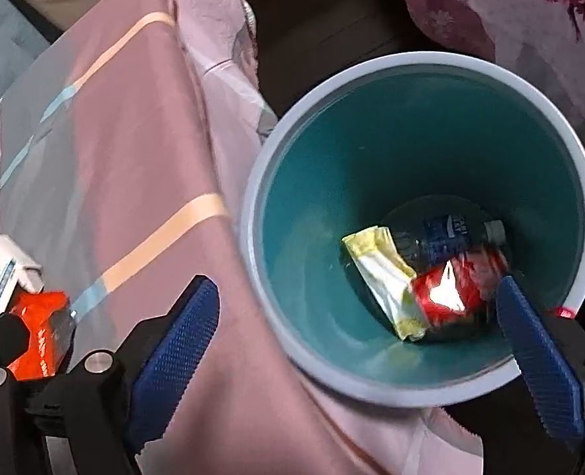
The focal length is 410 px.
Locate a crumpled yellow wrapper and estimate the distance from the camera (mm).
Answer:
[384,275], 403 mm

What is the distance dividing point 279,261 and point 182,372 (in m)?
0.196

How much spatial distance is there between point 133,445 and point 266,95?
0.929 m

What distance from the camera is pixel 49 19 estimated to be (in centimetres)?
93.1

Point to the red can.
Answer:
[453, 297]

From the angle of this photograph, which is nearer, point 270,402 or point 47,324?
point 270,402

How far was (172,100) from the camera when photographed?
0.273m

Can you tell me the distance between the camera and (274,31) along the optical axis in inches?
37.80

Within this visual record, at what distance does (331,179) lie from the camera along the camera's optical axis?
359mm

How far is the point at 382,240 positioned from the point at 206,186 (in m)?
0.219

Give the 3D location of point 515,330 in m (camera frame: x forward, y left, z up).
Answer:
(0.094, -0.057, -0.027)

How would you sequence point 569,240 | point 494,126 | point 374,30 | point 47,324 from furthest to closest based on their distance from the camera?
point 374,30
point 494,126
point 47,324
point 569,240

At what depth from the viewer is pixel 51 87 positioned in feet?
1.201

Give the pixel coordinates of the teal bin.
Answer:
[299,223]

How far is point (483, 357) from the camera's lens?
0.243 metres

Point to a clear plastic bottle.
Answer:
(443, 235)

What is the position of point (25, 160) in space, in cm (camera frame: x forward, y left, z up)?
(34.6, 27.8, 6.4)

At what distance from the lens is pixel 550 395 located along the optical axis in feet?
0.232

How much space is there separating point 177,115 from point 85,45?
0.667 feet

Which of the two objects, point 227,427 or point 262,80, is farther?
point 262,80

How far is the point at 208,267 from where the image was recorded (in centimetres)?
22.6
